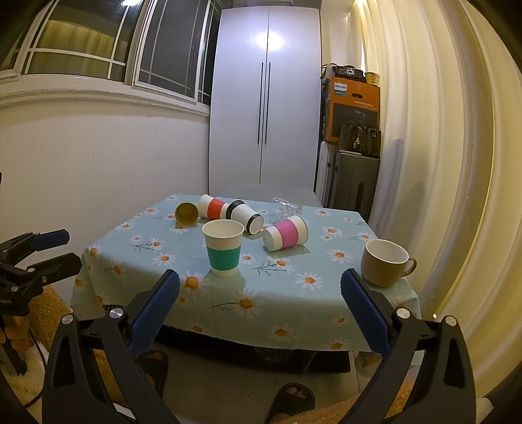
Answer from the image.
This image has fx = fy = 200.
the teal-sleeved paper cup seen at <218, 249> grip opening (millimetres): 61
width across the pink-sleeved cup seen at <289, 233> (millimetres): 62
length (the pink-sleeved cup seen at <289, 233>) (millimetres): 106
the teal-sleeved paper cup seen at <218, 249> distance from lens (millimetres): 335
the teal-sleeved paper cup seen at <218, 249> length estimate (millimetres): 106
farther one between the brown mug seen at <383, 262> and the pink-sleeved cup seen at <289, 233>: pink-sleeved cup
